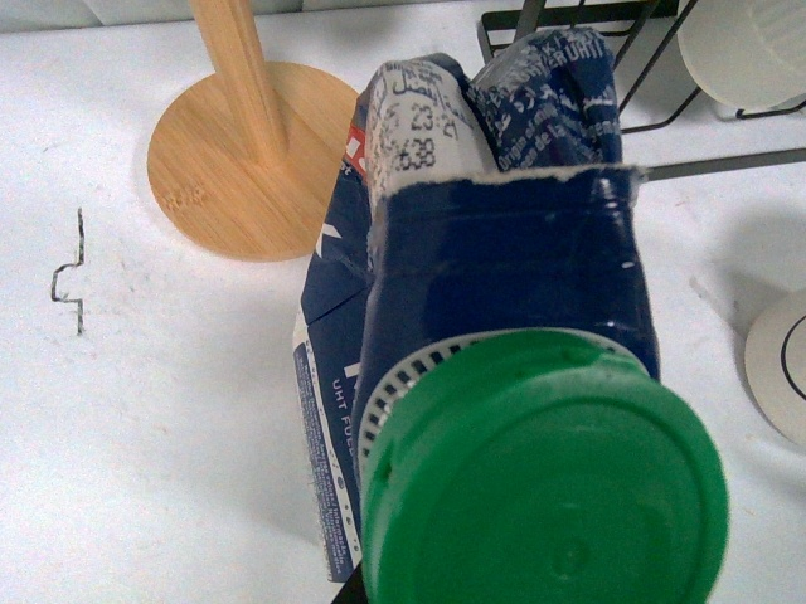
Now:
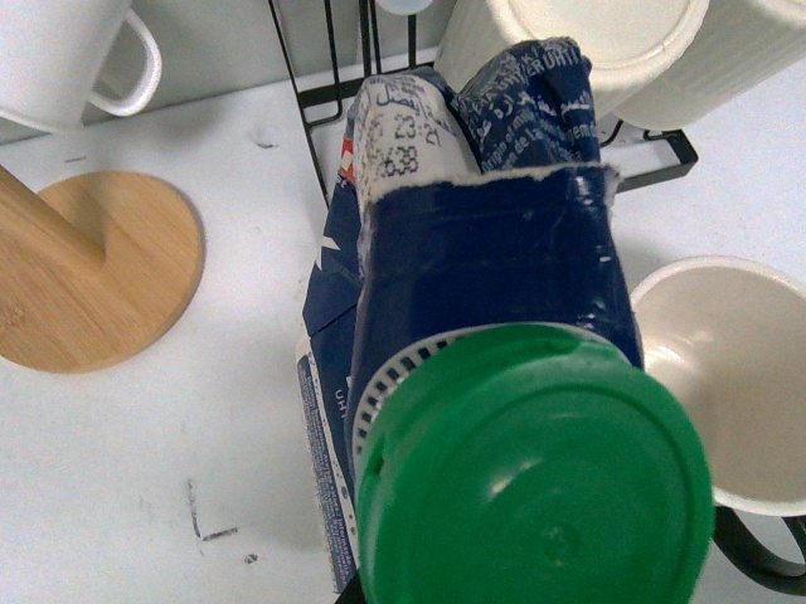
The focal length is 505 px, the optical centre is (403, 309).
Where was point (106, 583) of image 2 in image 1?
[291, 468]
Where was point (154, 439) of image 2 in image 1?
hidden
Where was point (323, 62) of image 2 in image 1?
out of view
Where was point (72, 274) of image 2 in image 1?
[259, 160]
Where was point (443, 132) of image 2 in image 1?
moved
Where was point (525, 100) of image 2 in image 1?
moved
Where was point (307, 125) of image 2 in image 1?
[488, 48]
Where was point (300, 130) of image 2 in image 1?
[476, 53]
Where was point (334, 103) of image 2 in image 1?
[513, 31]
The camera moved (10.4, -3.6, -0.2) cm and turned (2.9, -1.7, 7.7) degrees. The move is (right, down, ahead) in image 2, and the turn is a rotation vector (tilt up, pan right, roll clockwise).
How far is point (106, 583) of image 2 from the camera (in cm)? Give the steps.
Match in image 1: (291, 468)
Lens distortion: small
With the camera's turn undone = (291, 468) rotated by (-2.9, 1.7, -7.7) degrees = (329, 508)
Parallax in x = 329 - 106 = 223 px
Pixels from centre = 329 - 403 = -74 px
Depth = (focal length * move right - pixels from centre * move ahead) / parallax = (505 * 10.4 - (-74) * (-0.2)) / 223 = (5252 - 14.8) / 223 = 5237.2 / 223 = 23.5 cm
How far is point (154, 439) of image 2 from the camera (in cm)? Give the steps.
Match in image 1: hidden, so can't triangulate
Depth by eye: about 25.6 cm
